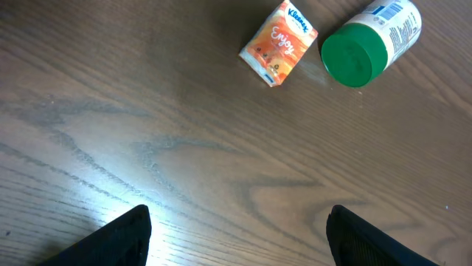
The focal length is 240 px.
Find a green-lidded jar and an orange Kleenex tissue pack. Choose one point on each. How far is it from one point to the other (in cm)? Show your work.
Green-lidded jar: pixel (372, 40), depth ≈ 23.1 cm
Orange Kleenex tissue pack: pixel (273, 52), depth ≈ 23.7 cm
Difference in the image plane ≈ 9.7 cm
Depth difference = 23.7 - 23.1 = 0.6 cm
Straight-line distance = √(difference in the image plane² + depth difference²) = √(9.7² + 0.6²) = 9.7 cm
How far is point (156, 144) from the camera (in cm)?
23.9
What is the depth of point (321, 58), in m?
0.288
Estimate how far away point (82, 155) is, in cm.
22.0
